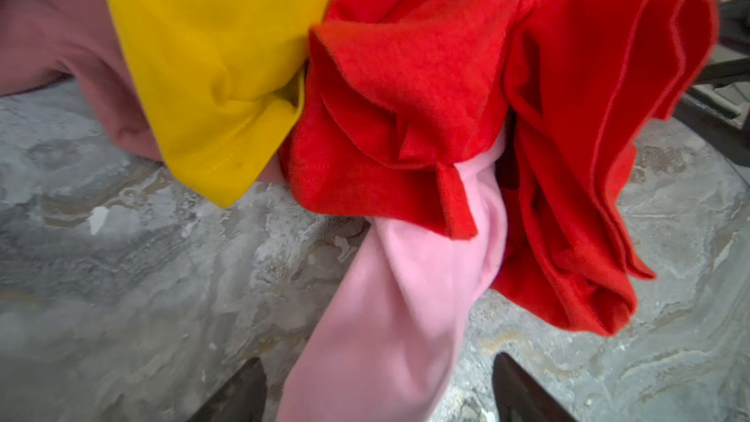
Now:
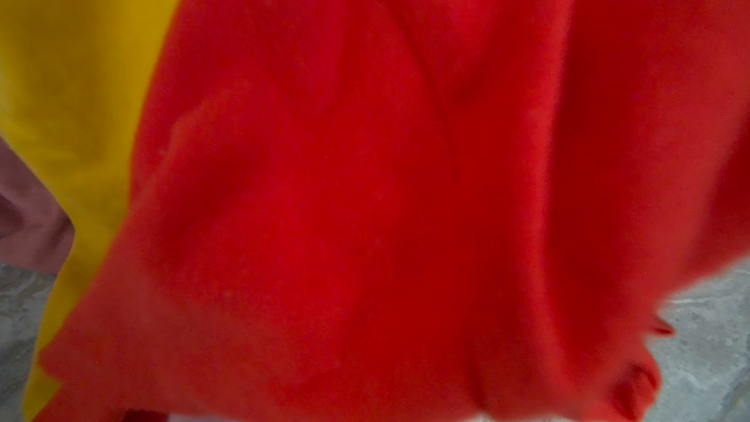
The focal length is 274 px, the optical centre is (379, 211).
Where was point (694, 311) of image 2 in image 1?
[667, 223]
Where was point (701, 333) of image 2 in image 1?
[674, 239]
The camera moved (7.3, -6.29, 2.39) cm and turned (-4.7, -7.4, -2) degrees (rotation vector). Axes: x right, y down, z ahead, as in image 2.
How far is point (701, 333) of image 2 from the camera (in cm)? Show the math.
Same point in image 1: (674, 239)
Lens distortion: small, but non-square pixels can throw off triangulation
Estimated depth ≈ 18.4 cm
